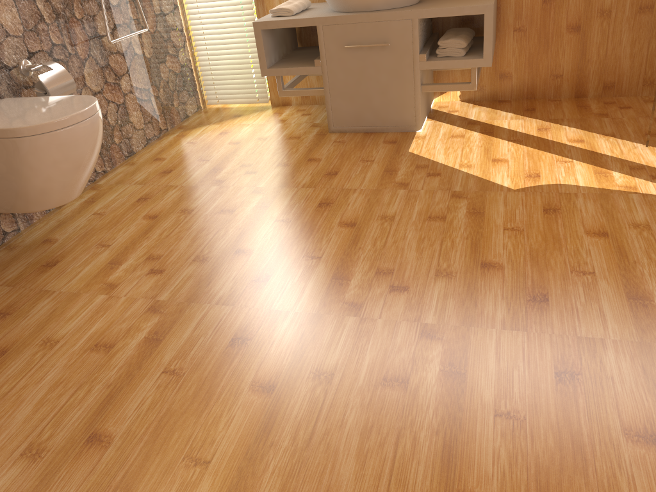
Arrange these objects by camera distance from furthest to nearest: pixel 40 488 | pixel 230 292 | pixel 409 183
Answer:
1. pixel 409 183
2. pixel 230 292
3. pixel 40 488

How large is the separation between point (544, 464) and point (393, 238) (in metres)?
0.97

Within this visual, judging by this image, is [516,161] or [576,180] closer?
[576,180]

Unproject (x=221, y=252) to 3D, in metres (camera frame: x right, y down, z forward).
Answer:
(-0.37, 0.02, 2.00)

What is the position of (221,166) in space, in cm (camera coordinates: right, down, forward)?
(-51, -38, 272)

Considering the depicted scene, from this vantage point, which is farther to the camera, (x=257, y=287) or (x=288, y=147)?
(x=288, y=147)

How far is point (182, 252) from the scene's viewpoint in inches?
79.9

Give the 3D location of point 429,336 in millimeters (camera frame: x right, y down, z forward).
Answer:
(266, 237, 1487)

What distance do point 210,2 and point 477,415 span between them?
292 centimetres

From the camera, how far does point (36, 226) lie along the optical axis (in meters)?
2.36

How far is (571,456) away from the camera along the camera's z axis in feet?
3.70

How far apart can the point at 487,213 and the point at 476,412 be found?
0.95m

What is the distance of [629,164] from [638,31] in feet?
3.14

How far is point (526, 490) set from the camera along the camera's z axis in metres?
1.08

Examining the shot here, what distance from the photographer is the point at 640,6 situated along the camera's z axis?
8.94ft

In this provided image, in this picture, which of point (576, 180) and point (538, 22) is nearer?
point (576, 180)

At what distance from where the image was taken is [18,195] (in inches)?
77.3

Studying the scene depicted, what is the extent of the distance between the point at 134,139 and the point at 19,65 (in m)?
0.77

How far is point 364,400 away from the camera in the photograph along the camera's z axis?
1317 millimetres

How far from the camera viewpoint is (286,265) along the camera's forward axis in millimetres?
1874

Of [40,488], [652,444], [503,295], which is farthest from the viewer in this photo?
[503,295]

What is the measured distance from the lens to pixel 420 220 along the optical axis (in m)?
2.04

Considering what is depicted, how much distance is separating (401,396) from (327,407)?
17cm
